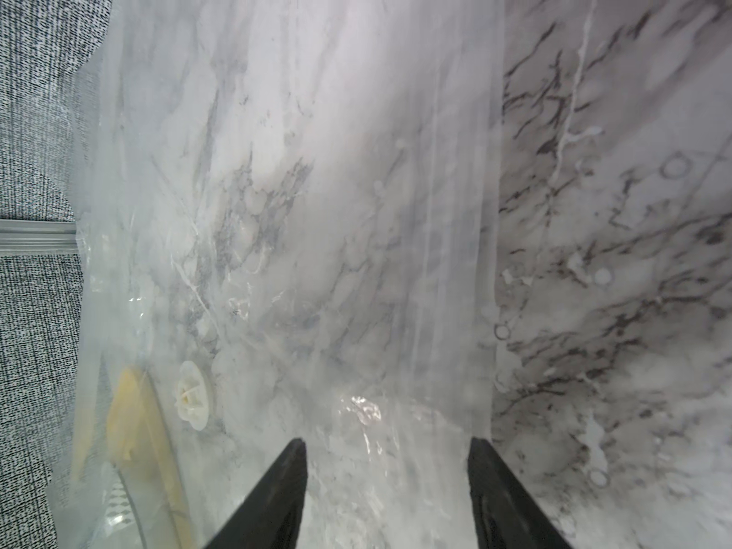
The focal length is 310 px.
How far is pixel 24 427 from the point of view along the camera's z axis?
1.564ft

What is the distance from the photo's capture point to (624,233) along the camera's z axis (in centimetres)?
7.3

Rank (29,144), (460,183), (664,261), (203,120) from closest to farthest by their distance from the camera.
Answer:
(664,261) → (460,183) → (203,120) → (29,144)

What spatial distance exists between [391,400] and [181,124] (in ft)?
0.69

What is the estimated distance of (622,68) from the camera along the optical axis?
7.0 cm

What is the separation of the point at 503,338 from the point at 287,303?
0.349ft

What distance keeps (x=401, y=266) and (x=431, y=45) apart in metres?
0.07

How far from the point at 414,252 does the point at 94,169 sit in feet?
1.34

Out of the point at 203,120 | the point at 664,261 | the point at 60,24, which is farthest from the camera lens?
the point at 60,24

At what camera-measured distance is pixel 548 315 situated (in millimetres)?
85

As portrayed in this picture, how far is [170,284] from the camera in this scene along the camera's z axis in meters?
0.25

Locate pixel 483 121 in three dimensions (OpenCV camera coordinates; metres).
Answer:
(0.035, -0.043, 0.090)

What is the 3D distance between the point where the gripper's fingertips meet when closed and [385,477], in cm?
4.8

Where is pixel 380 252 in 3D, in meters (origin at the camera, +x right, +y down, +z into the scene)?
(0.006, -0.008, 0.119)

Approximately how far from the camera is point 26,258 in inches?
21.84

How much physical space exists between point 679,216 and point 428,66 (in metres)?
0.08

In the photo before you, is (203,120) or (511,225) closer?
(511,225)

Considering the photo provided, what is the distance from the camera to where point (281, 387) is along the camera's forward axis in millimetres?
172

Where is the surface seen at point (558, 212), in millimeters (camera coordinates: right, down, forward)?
(53, -16, 81)

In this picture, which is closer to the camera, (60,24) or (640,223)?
(640,223)

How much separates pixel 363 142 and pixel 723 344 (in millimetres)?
115

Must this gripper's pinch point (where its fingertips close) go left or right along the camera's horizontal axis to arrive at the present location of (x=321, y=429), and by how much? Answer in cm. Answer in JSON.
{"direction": "left", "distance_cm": 2.7}

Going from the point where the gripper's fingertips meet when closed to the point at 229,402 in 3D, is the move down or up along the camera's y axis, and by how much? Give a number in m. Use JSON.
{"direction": "down", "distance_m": 0.030}

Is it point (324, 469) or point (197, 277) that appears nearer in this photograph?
point (324, 469)

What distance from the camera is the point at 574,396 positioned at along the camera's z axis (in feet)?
0.27

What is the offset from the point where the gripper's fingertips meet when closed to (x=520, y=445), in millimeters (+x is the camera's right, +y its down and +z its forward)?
(44, -1, 0)

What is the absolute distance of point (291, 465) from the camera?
0.08m
